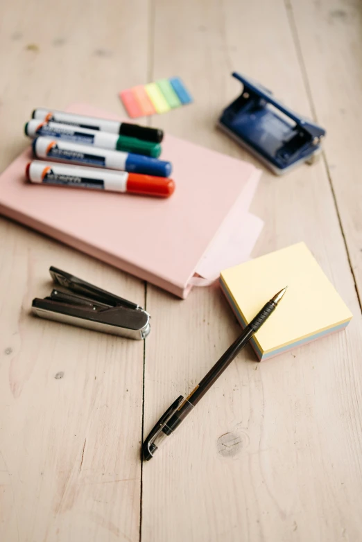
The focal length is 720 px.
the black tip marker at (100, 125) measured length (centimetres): 11.7
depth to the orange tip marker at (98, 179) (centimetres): 61.4
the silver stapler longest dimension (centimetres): 9.1
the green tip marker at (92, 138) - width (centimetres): 1.4
